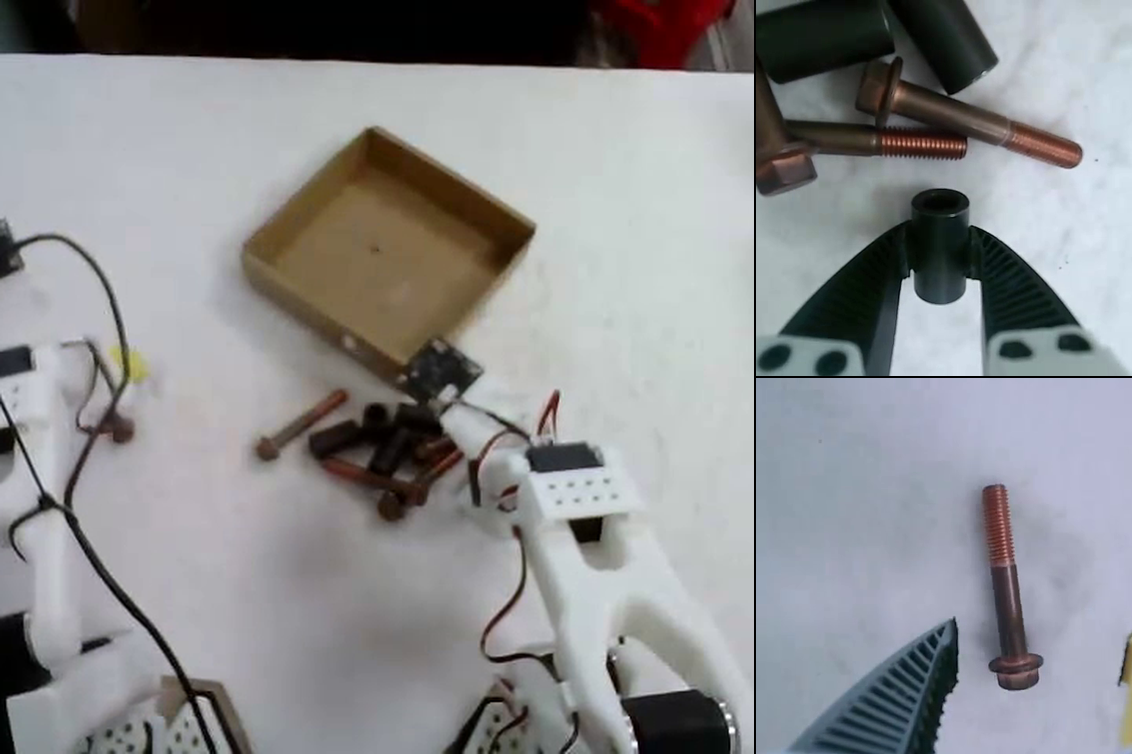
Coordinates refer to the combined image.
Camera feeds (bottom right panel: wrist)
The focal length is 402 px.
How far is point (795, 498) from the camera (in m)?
0.15
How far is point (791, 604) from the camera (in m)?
0.15
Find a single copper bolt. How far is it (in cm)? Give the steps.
Pixel: (1008, 589)
Edge pixels: (1009, 511), (1016, 690)
Size in the image = sqrt((1016 - 1009)^2 + (690 - 511)^2) = 179 px
Real size ≈ 6.7 cm
Depth = focal length * real size / size in the image = 402 * 6.7 / 179 = 15.0 cm
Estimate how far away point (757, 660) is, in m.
0.15
